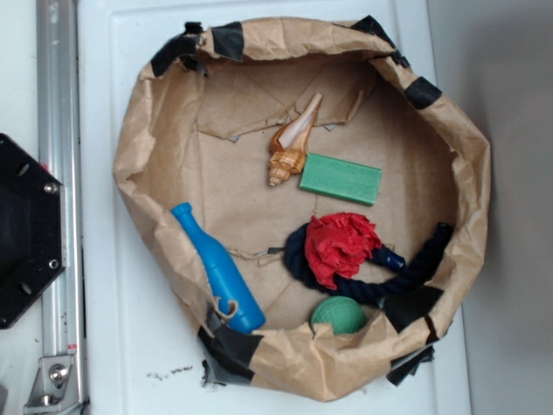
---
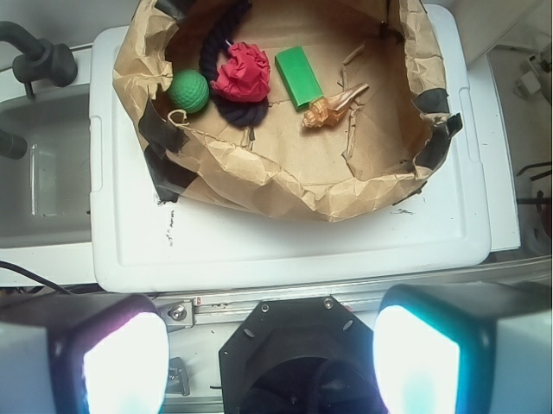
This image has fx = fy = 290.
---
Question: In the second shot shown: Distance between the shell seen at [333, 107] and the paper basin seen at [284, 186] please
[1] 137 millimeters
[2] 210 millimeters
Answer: [1]

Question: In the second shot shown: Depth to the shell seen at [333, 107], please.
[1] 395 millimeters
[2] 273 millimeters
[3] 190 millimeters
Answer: [2]

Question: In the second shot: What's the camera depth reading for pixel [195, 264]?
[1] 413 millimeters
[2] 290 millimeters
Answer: [2]

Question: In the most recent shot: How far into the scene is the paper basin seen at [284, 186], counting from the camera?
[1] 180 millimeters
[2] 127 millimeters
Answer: [1]

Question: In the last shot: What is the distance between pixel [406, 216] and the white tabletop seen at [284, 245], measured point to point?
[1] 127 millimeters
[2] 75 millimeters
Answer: [1]

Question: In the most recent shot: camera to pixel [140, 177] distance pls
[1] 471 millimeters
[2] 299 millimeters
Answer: [2]

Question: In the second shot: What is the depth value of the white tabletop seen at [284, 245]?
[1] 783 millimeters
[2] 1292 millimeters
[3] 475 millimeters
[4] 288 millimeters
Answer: [4]

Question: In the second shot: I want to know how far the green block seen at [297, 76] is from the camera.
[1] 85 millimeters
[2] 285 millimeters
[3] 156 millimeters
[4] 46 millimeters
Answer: [2]

